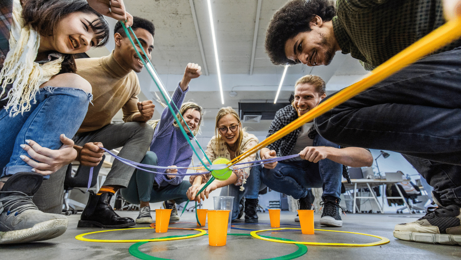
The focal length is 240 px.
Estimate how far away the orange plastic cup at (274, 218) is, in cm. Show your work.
Edge pixels: (274, 209), (273, 227)
Physical span ≈ 10.7 cm
Span in the image = sqrt((274 - 273)^2 + (227 - 209)^2) = 18 px
Depth = focal length * physical span / span in the image = 240 * 10.7 / 18 = 142.7 cm
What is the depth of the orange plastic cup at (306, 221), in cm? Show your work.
Edge pixels: (306, 209), (306, 234)
Physical span ≈ 11.4 cm
Span in the image = 234 - 209 = 25 px
Depth = focal length * physical span / span in the image = 240 * 11.4 / 25 = 109.4 cm
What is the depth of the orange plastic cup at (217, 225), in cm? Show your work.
Edge pixels: (218, 210), (218, 245)
Physical span ≈ 12.0 cm
Span in the image = 245 - 210 = 35 px
Depth = focal length * physical span / span in the image = 240 * 12.0 / 35 = 82.3 cm
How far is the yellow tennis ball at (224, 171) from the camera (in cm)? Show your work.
Edge pixels: (221, 157), (221, 180)
Physical span ≈ 9.0 cm
Span in the image = 180 - 157 = 23 px
Depth = focal length * physical span / span in the image = 240 * 9.0 / 23 = 93.9 cm
